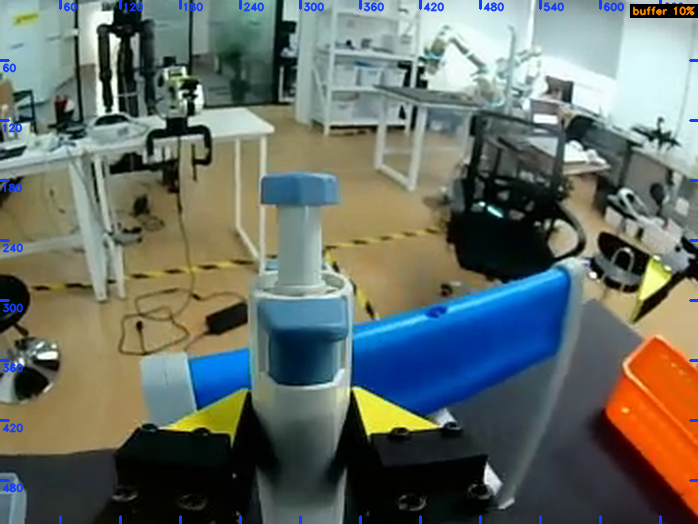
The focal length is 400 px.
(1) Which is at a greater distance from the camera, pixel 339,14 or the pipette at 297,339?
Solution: pixel 339,14
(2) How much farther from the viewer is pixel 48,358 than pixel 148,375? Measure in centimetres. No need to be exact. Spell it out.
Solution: one hundred ten centimetres
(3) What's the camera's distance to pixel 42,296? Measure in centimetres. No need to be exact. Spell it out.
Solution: one hundred fifty-six centimetres
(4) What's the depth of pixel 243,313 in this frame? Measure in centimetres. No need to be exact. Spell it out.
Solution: one hundred sixty-nine centimetres
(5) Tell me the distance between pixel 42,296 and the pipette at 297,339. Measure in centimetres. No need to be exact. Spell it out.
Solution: two hundred ten centimetres
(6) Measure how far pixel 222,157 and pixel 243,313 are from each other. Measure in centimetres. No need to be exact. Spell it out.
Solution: two hundred seventeen centimetres
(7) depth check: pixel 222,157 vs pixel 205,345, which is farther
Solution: pixel 222,157
